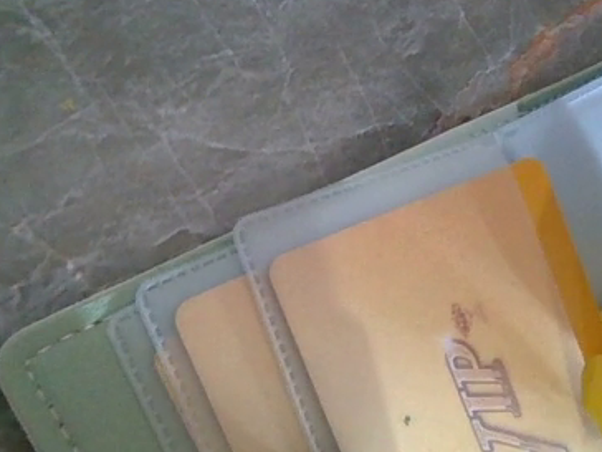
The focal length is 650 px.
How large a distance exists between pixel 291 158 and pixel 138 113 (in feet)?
0.08

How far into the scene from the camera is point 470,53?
132 millimetres

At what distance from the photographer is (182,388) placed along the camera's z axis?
0.09m

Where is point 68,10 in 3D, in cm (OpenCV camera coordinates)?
(-3.3, -3.1, 9.8)

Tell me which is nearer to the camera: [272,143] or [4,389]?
[4,389]

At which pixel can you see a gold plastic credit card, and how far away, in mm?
[415,322], 102 mm

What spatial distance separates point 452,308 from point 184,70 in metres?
0.06

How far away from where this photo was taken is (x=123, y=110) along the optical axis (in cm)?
9.9

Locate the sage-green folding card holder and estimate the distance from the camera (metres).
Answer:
[70,411], 0.088 metres

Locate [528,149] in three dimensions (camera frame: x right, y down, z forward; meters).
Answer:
(0.045, -0.015, 0.125)

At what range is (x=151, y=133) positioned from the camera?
10.0cm

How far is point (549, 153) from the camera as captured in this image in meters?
0.13

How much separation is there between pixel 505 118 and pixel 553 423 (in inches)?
2.34

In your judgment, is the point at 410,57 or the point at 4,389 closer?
the point at 4,389

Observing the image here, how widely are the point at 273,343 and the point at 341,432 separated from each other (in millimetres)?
17

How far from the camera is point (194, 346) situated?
9.2 cm

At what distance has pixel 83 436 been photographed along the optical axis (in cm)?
8.8

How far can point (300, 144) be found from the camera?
0.363 feet
